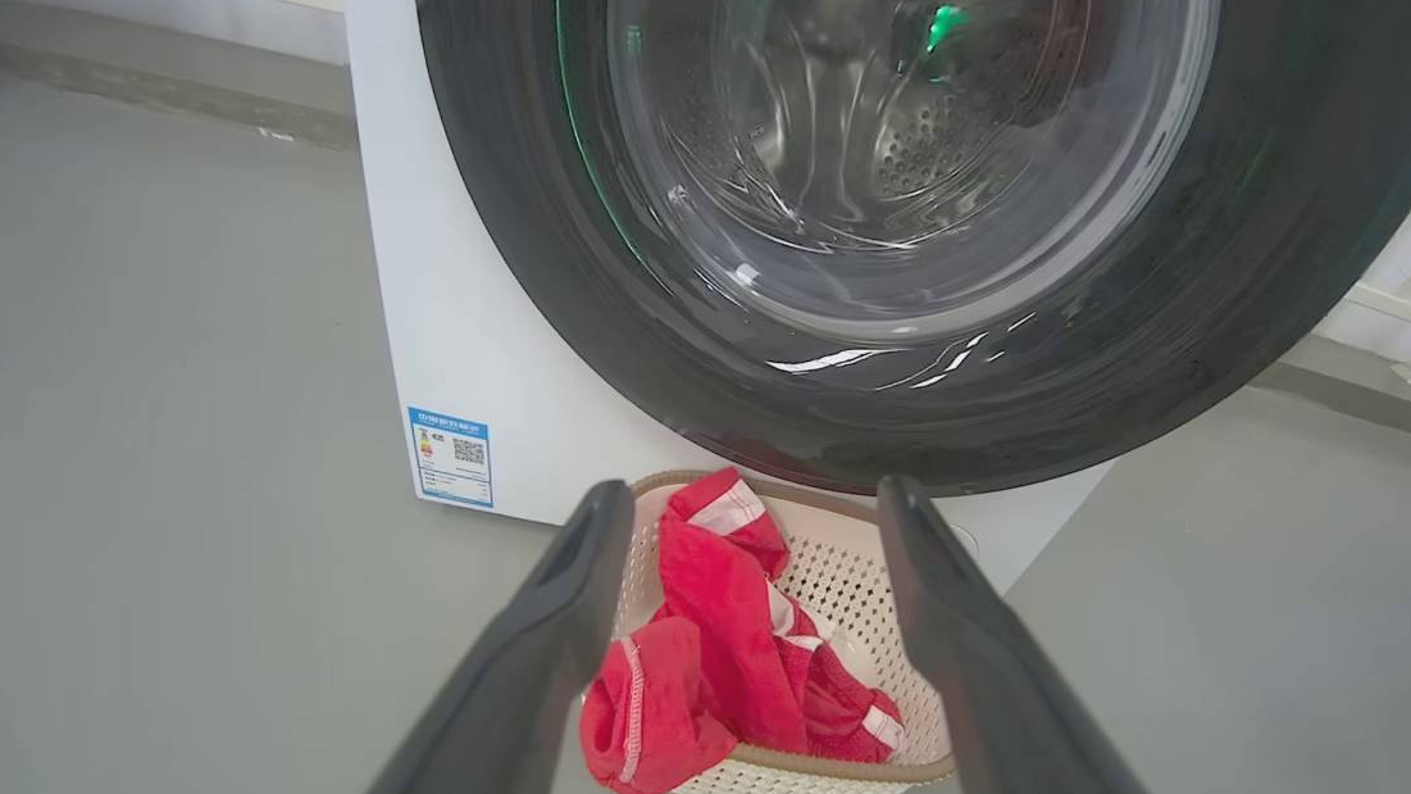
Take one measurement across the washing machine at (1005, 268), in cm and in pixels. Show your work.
Actual size ≈ 60.2 cm
Edges: (379, 268), (1364, 268)
Apparent size = 1364 - 379 = 985 px
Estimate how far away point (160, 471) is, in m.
0.59
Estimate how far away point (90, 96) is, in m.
1.09
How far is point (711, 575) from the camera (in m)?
0.50
